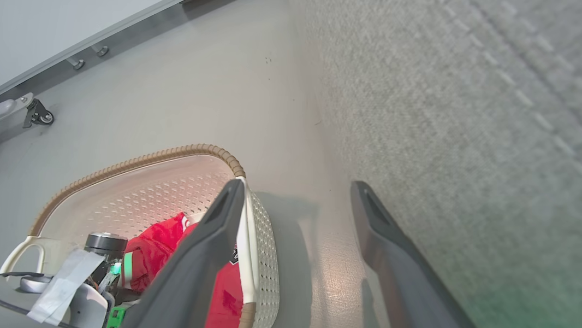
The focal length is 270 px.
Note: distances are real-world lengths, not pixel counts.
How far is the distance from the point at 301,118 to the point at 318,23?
0.31 meters

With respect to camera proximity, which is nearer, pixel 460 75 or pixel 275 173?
pixel 460 75

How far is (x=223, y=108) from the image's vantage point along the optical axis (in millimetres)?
532

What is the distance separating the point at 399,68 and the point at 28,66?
98.6 centimetres

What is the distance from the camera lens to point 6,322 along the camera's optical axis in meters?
0.19

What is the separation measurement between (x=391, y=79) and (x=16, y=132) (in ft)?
3.41

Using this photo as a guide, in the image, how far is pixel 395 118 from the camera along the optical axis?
0.10m

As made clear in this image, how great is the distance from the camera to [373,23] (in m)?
0.10

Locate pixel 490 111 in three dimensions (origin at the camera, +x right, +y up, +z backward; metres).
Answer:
(0.048, 0.013, -0.064)

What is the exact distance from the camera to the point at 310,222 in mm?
389

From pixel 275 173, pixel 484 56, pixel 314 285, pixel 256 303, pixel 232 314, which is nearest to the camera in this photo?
pixel 484 56

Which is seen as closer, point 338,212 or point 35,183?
point 338,212

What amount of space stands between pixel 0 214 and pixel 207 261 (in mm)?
866

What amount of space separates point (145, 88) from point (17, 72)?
16.23 inches

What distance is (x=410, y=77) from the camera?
8.7cm

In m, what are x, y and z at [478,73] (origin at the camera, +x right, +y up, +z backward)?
(0.047, 0.022, -0.066)

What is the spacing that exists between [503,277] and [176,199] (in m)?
0.39

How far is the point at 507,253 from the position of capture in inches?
2.51

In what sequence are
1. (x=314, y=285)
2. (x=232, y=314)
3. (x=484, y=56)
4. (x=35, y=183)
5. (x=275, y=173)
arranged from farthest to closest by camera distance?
(x=35, y=183), (x=275, y=173), (x=314, y=285), (x=232, y=314), (x=484, y=56)

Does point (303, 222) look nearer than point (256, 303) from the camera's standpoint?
No

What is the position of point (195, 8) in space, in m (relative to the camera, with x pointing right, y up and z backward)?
(-0.259, 0.421, -0.712)

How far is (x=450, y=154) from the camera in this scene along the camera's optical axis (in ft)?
0.25

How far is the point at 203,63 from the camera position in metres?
0.61
